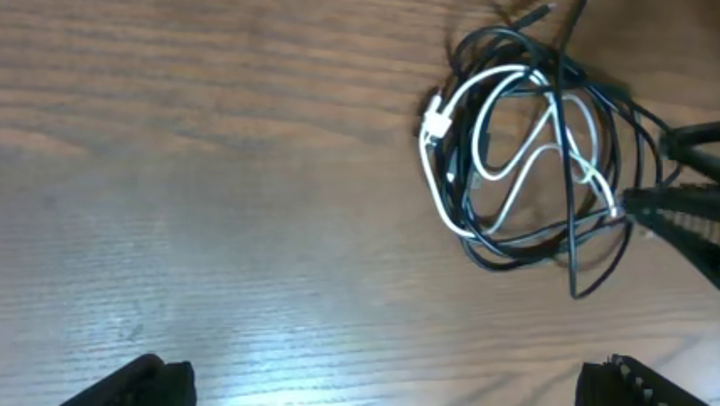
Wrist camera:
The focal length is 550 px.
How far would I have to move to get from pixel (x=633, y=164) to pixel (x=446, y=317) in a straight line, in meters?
0.197
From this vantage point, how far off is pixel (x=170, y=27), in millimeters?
319
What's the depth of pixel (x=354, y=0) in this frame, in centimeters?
34.7
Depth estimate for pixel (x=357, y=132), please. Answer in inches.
14.1
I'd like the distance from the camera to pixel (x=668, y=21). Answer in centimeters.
42.1
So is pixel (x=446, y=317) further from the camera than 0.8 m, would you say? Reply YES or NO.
NO.
